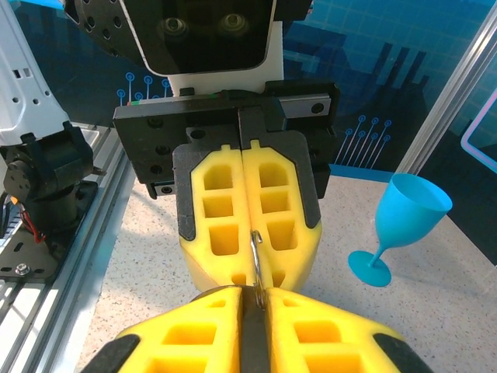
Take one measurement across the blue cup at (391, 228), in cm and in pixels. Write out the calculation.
Real size ~ 18.3 cm
Opposite edges: (354, 273), (430, 182)
Size in pixels = sqrt((430 - 354)**2 + (273 - 182)**2) = 119 px
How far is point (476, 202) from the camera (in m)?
0.656
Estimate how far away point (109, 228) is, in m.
0.465
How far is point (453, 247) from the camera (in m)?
0.618
